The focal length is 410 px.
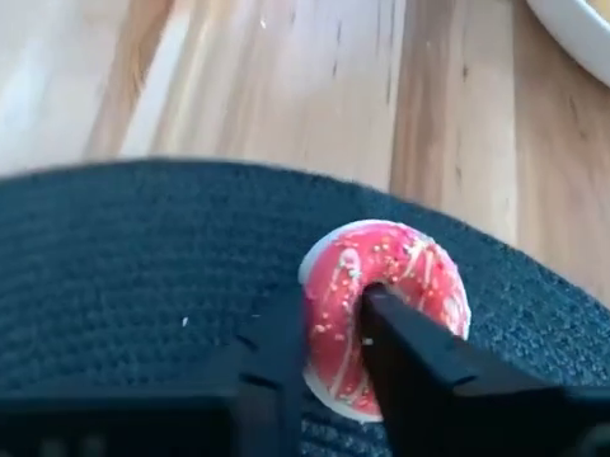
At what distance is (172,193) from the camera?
0.123 m

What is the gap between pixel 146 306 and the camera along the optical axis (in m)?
0.111

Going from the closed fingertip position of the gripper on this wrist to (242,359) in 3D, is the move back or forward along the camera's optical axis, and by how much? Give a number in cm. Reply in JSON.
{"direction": "back", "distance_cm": 4.4}

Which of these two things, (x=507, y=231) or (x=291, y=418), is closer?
(x=291, y=418)

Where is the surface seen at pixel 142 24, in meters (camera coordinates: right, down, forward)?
(-0.059, -0.074, 0.148)

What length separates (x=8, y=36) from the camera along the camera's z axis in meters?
0.141

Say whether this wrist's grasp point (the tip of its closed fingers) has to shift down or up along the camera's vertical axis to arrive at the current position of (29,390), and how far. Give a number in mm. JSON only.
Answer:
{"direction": "down", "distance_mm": 22}

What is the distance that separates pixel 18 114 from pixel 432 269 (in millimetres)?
136

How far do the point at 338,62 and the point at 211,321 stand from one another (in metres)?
0.101

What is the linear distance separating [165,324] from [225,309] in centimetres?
1.6

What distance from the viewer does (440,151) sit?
14.0 centimetres

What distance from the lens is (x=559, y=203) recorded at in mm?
137

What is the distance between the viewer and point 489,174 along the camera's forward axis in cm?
13.8

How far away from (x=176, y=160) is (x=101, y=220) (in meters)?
0.028

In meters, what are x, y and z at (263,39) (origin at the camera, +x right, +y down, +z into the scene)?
(-0.015, -0.069, 0.150)

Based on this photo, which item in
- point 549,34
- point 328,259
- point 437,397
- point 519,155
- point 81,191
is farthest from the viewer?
point 549,34

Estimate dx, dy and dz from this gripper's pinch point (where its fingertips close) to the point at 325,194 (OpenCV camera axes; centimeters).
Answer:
(-0.3, -2.9, 1.8)

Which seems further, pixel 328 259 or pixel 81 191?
pixel 81 191

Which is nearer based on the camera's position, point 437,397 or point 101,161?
point 437,397

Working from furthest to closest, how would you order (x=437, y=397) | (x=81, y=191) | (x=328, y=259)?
1. (x=81, y=191)
2. (x=328, y=259)
3. (x=437, y=397)

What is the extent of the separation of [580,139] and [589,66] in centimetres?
2.8

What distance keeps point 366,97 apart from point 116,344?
0.366 ft

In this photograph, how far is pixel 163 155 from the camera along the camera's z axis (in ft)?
0.426

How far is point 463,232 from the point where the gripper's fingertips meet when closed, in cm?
4.7

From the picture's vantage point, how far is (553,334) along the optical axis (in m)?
0.118

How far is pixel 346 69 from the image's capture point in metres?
0.149

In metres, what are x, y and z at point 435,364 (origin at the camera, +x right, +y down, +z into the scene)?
(0.020, 0.021, 0.064)
